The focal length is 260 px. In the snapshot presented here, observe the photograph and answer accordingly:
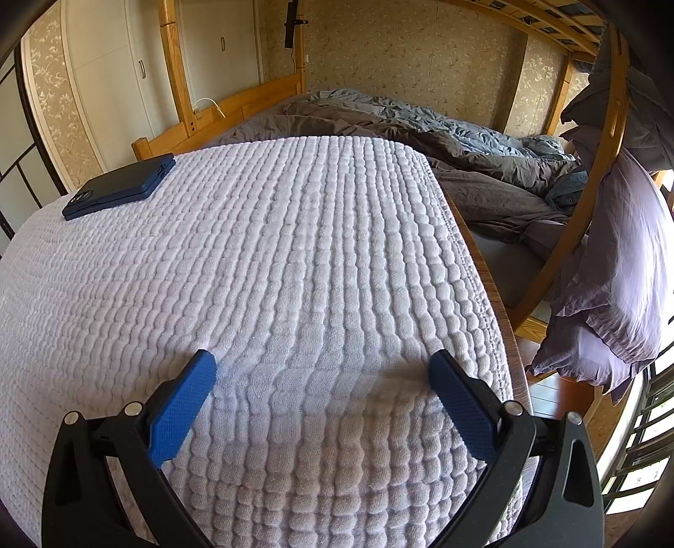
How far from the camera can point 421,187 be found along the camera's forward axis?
18.5 centimetres

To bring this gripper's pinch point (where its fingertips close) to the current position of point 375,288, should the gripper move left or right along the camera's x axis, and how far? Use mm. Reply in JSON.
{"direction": "right", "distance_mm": 25}

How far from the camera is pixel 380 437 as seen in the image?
0.296 feet

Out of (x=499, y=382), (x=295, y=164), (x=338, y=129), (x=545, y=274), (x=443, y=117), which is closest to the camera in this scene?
(x=499, y=382)

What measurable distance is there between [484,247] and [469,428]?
2.675 feet

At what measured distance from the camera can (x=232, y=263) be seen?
0.14 m

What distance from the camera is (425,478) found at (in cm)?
7.8

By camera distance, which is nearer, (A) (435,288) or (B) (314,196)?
(A) (435,288)

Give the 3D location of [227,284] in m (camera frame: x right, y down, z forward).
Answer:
(-0.053, 0.000, 0.134)

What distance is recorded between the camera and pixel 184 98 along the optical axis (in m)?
0.82

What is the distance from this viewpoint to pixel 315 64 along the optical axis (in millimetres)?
1571

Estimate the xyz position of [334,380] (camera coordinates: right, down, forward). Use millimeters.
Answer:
(4, 41, 105)

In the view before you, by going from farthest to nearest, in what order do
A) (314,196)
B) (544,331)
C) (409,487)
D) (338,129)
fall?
(338,129) > (544,331) > (314,196) > (409,487)

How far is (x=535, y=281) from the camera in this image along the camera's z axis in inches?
22.46

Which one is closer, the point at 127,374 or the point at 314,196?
the point at 127,374

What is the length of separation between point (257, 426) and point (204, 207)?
155mm

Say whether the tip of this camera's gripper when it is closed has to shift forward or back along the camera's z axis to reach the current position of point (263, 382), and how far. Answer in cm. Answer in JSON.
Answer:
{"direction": "back", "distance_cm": 2.5}

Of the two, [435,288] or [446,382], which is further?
[435,288]

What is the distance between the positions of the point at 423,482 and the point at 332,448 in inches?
1.66

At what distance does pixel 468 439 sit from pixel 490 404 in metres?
0.01

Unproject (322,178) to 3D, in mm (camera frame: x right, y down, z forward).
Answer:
(-2, -82, 191)

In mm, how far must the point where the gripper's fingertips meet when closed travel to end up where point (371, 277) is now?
47

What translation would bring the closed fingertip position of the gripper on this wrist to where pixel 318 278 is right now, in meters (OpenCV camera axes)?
(-0.005, -0.039, 0.006)

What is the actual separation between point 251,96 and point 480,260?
1.65m

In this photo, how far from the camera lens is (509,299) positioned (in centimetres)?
67.2

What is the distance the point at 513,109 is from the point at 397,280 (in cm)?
206.9

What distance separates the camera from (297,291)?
0.430 feet
